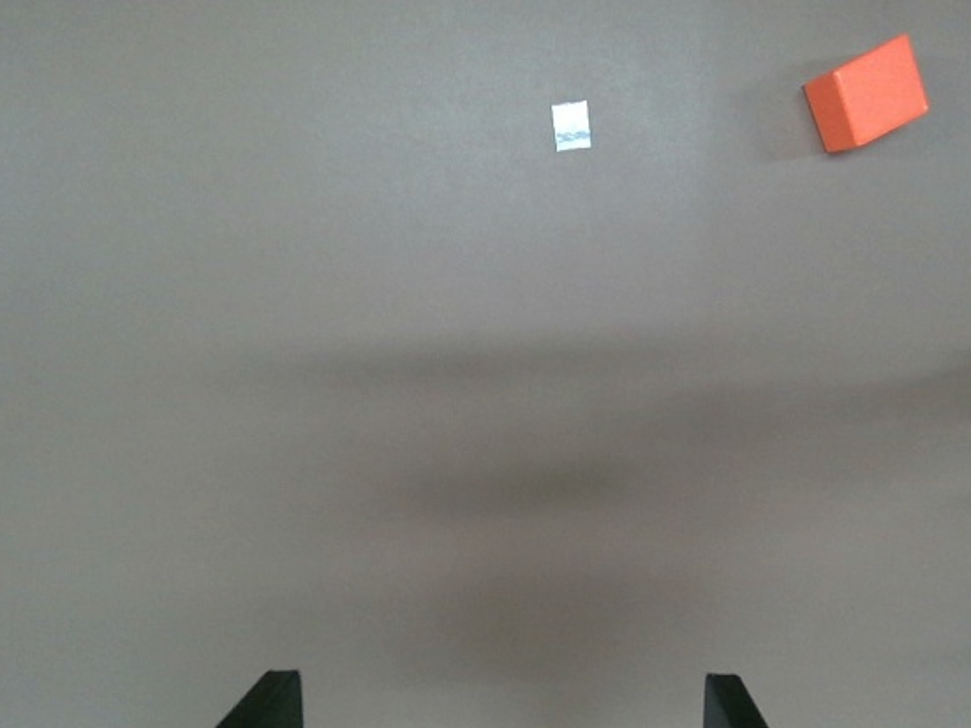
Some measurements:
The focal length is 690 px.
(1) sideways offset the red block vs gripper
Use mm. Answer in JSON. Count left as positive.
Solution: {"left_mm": -214}
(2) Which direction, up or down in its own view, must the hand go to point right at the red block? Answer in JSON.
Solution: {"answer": "up"}
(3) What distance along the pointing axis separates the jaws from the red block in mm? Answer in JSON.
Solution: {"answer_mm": 283}
